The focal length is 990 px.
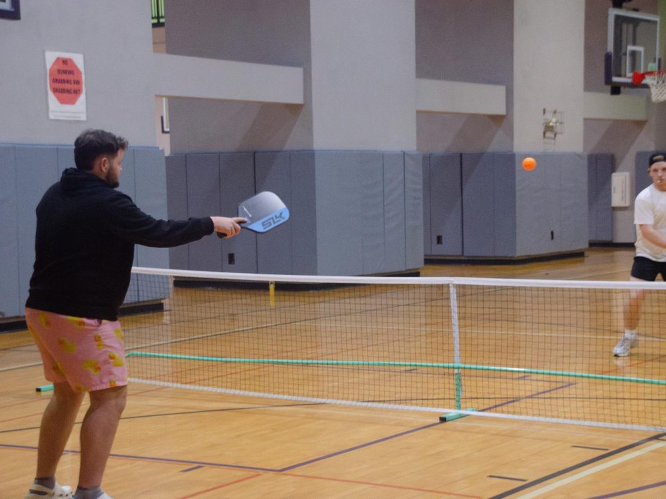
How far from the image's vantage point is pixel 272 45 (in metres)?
16.2

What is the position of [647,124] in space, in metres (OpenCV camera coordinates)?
(7.78, -3.09, 24.54)

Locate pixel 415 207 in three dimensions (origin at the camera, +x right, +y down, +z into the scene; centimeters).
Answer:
(148, -75, 1774)

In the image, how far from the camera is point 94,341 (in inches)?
169

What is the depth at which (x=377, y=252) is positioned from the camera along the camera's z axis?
16940mm

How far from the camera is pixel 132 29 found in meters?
13.3

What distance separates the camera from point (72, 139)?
1261 cm

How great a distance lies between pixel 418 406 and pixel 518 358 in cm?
235

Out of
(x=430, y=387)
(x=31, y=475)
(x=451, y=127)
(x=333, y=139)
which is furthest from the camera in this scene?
(x=451, y=127)

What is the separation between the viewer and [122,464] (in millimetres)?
5563

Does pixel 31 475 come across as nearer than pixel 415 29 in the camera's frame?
Yes

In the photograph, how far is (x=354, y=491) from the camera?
4.90 m

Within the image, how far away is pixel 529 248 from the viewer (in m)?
20.7

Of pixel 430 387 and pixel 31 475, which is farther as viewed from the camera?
pixel 430 387

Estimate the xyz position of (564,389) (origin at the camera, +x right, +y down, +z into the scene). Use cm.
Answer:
(175, 106, 751)

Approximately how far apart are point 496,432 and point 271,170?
10.6 m

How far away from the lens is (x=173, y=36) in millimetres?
17413

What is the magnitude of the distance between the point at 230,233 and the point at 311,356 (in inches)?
194

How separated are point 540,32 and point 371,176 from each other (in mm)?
6124

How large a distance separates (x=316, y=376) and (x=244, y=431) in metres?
2.09

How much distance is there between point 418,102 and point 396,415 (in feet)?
39.7

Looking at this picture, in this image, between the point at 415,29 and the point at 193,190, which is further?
the point at 415,29

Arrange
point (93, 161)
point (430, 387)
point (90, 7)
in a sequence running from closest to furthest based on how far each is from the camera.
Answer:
point (93, 161) < point (430, 387) < point (90, 7)
